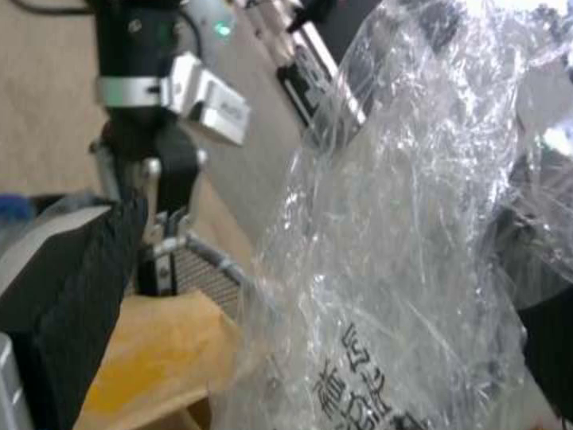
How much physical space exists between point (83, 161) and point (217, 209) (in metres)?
0.416

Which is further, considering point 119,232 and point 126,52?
point 126,52

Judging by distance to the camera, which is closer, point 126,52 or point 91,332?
point 91,332

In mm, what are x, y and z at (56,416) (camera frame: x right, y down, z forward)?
(-45, 29, 75)

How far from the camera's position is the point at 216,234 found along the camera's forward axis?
1000mm

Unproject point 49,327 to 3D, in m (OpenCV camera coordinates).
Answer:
(-0.045, 0.016, 0.072)

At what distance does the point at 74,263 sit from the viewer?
0.279 feet

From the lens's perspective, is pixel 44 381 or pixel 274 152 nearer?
pixel 44 381

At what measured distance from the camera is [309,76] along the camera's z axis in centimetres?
293.9

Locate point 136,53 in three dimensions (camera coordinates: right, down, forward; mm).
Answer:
(-87, -70, 222)

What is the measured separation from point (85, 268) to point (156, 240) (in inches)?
6.53

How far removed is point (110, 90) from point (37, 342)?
18.0 centimetres

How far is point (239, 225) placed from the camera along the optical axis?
3.736 ft

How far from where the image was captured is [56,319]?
0.075m

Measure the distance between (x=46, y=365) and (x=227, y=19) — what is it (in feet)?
4.362

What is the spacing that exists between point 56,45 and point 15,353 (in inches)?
35.63

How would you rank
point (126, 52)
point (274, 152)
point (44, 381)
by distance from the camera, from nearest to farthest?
point (44, 381), point (126, 52), point (274, 152)

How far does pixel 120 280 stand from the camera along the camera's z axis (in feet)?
0.346

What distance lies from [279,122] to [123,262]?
2216 mm

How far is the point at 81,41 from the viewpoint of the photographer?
34.98 inches

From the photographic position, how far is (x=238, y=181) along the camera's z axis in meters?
1.302

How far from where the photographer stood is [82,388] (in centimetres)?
8.6

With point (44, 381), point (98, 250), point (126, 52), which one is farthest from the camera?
point (126, 52)
